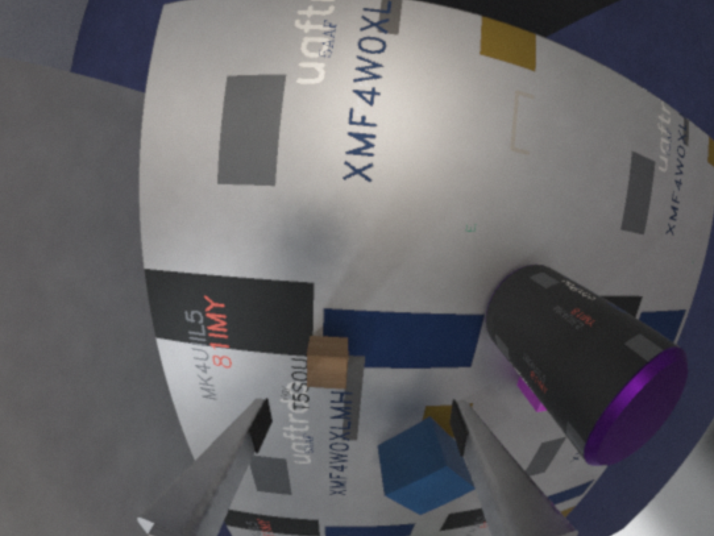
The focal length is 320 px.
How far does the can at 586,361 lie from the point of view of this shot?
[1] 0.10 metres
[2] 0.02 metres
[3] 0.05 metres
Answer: 1
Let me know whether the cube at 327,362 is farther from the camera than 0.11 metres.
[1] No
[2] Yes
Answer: 2
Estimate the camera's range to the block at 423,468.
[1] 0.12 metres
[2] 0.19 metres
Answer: 2
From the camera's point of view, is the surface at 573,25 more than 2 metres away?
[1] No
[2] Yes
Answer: 1
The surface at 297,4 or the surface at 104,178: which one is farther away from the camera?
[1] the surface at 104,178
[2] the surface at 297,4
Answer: 1
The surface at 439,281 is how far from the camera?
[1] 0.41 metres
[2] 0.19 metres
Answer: 2
